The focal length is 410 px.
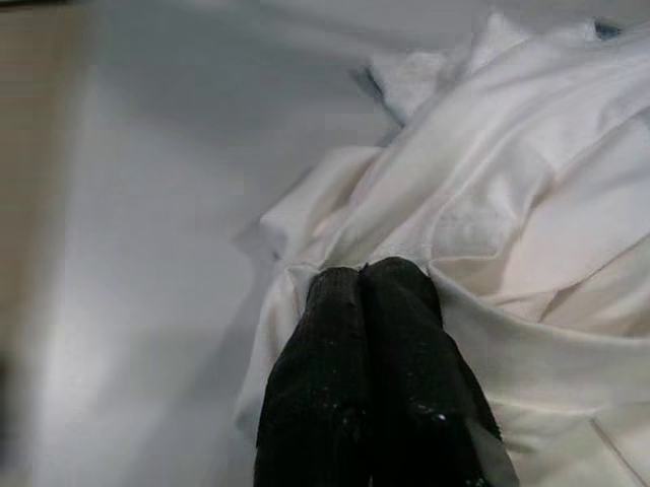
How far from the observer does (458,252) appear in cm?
10.5

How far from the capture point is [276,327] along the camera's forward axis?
0.099 m

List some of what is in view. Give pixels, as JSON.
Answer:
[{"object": "white shirt", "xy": [528, 204]}]

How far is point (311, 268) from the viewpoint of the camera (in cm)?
10.3

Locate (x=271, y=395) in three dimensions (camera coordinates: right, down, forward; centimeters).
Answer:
(-0.8, 2.3, 6.2)

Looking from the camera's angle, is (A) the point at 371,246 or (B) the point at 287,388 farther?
(A) the point at 371,246

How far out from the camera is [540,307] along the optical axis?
0.100 meters

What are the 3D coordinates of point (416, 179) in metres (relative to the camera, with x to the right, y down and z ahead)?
(0.026, -0.017, 0.115)

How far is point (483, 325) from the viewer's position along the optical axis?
8.1 centimetres

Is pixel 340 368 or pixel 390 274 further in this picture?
pixel 390 274

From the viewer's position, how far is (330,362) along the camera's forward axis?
61 millimetres

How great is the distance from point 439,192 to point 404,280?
0.125 ft

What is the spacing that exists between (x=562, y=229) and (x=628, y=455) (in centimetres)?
5.2

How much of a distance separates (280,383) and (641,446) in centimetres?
7.9

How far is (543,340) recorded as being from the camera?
0.079 m

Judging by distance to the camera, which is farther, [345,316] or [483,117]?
[483,117]

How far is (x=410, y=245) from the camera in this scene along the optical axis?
0.346 ft

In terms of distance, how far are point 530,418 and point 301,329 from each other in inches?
2.14
